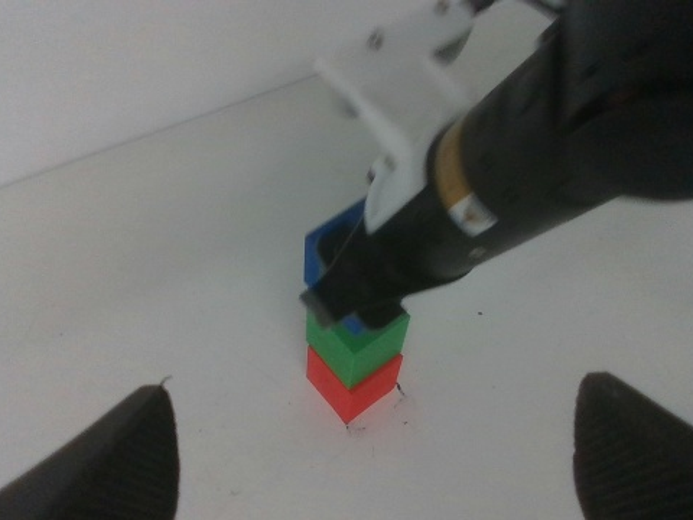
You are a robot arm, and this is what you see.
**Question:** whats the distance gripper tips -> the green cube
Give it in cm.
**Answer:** 29.9 cm.

